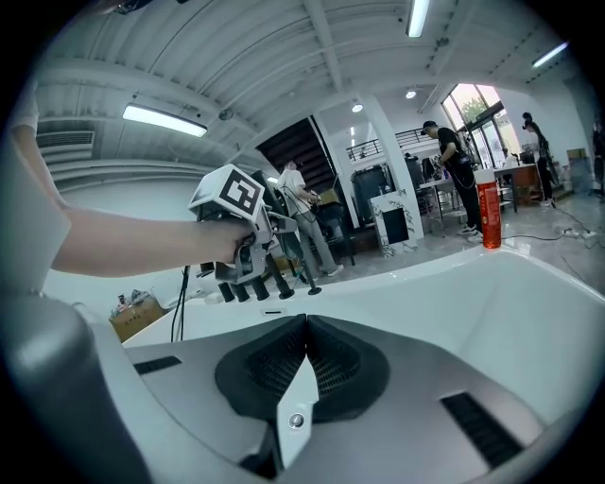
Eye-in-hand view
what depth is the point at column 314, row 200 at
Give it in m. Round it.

Its depth is about 1.94 m.

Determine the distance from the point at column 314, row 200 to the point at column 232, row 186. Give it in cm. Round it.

Roughly 183 cm in a straight line.

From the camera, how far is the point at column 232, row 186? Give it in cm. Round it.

It's roughly 18 cm from the lens.

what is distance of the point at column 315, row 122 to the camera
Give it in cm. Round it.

Roughly 289 cm.

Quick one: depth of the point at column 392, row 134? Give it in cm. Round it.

Its depth is about 205 cm.

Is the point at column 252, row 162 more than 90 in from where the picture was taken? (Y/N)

Y.

